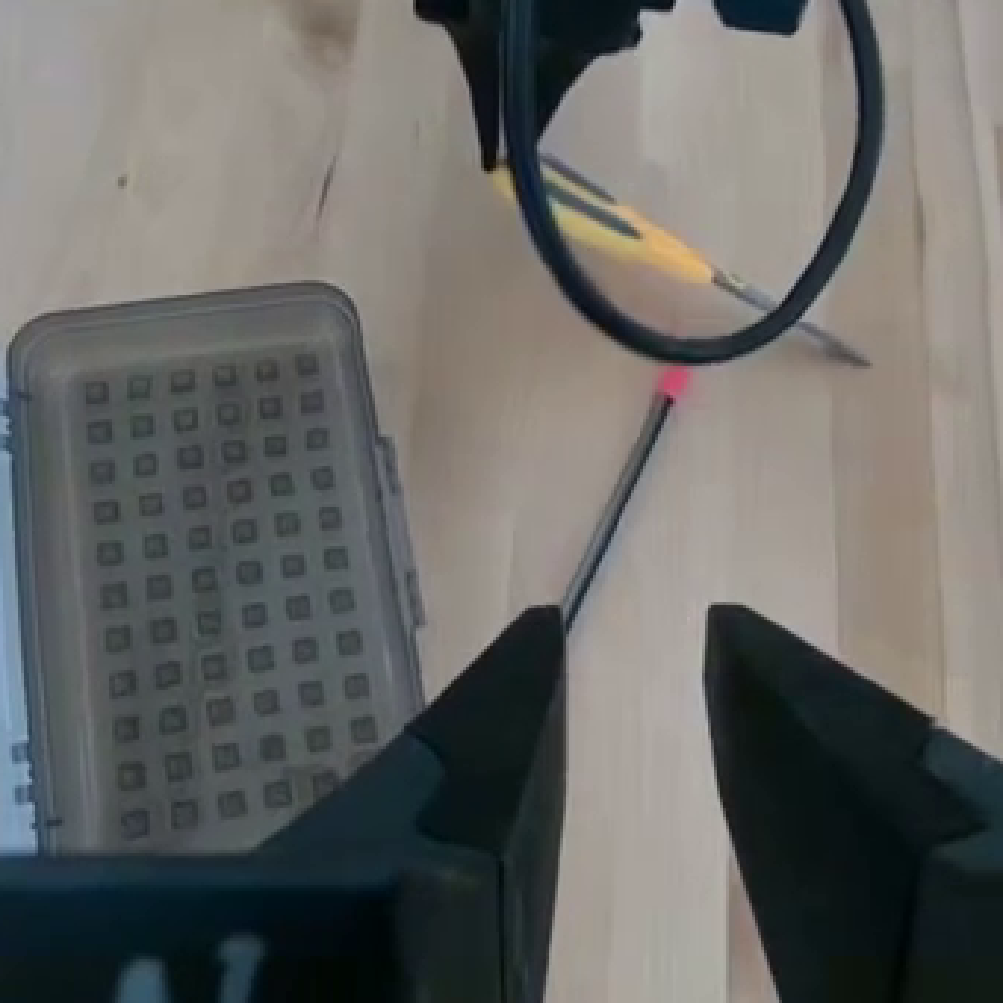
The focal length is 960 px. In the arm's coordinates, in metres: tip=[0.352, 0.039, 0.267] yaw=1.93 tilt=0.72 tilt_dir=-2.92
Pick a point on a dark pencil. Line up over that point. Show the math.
Dark pencil: pixel (612, 517)
Going straight down, the gripper lands at: (478, 789)
Offset right in the picture: about 0.053 m
Offset up in the picture: about 0.110 m
Picture right, in the arm's axes = (cos(yaw), sin(yaw)) = (cos(1.93), sin(1.93)) = (-0.352, 0.936)
Picture up, in the arm's axes = (-sin(yaw), cos(yaw)) = (-0.936, -0.352)
Move = offset right * picture right + offset up * picture up = 0.053 * (-0.352, 0.936) + 0.110 * (-0.936, -0.352) = (-0.122, 0.011) m
Goal = tip + move = (0.352, 0.039) + (-0.122, 0.011) = (0.230, 0.050) m
Distance to move = sqrt((-0.122)^2 + 0.011^2) = 0.122 m
Already lined up (within 0.02 m)? 0.122 >= 0.02, so no
